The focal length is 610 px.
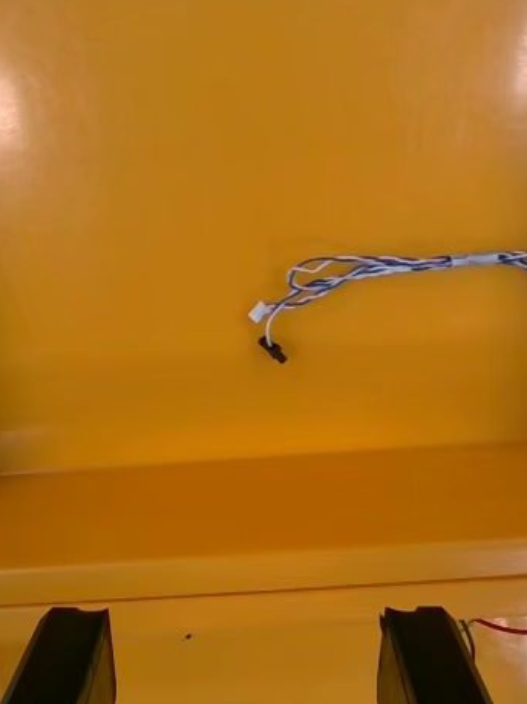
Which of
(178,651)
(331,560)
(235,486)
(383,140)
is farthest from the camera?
(178,651)

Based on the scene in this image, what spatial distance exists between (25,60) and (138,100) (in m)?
0.046

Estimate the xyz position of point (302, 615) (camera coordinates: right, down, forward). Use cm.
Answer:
(1.4, 9.4, 22.0)

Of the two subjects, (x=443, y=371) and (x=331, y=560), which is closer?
(x=331, y=560)

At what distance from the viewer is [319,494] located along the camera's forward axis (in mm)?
246

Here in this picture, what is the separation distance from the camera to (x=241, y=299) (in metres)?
0.252

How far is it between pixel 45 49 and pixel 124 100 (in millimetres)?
35

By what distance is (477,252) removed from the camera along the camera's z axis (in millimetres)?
247

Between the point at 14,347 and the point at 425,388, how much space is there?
178 mm

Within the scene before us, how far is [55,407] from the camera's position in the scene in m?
0.265

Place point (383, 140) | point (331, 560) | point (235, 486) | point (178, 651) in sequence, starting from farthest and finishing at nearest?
point (178, 651) > point (235, 486) > point (383, 140) > point (331, 560)

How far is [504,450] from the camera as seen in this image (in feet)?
0.881

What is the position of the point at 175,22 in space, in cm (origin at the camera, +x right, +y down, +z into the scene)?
(-3.3, -12.5, 22.2)

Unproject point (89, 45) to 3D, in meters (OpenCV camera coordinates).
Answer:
(-0.066, -0.117, 0.224)

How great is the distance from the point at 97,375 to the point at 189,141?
4.14 inches

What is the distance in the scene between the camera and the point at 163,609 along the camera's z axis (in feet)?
0.719

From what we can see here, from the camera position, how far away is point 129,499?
251 millimetres

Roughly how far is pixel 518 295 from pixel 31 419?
0.708 feet

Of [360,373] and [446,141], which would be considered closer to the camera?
[446,141]

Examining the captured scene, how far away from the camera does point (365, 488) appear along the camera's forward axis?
24.8cm

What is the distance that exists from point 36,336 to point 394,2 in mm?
195

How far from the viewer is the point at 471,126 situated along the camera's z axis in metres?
0.234

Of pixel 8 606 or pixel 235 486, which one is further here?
pixel 235 486
